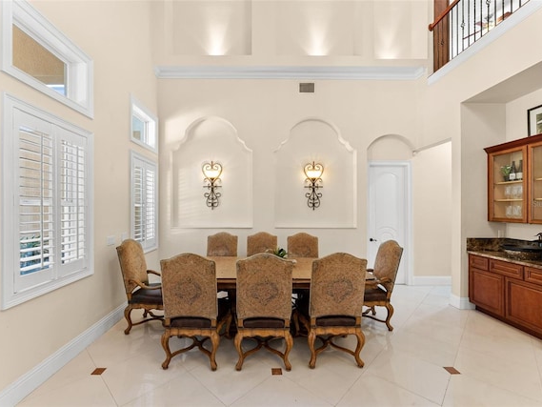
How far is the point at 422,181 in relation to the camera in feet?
18.1

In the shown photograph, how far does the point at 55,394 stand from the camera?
224cm

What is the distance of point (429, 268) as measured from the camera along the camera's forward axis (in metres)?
5.53

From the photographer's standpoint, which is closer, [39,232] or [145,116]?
[39,232]

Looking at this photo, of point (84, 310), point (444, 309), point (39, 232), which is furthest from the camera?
point (444, 309)

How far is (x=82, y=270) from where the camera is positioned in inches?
115

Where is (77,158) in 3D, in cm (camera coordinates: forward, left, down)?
(284, 197, -46)

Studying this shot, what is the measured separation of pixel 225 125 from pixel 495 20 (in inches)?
186

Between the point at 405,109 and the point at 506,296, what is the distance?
11.0ft

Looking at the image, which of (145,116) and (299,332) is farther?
(145,116)

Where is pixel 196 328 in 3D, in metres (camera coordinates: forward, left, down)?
(2.58, 0.68, 1.14)

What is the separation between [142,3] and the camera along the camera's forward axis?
4.34m

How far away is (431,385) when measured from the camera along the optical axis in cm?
244

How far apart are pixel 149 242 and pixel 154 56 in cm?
318

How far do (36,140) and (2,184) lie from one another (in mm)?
508

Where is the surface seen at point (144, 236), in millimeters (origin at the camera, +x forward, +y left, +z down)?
(4539, 2056, 540)

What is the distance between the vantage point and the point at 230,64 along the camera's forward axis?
16.2 ft

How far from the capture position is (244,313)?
254cm

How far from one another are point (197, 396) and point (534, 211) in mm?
4363

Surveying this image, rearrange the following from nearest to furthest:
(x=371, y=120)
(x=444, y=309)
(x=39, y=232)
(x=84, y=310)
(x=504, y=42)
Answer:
1. (x=39, y=232)
2. (x=84, y=310)
3. (x=504, y=42)
4. (x=444, y=309)
5. (x=371, y=120)

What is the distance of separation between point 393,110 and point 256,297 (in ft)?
14.6

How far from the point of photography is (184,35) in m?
5.27

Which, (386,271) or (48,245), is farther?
(386,271)
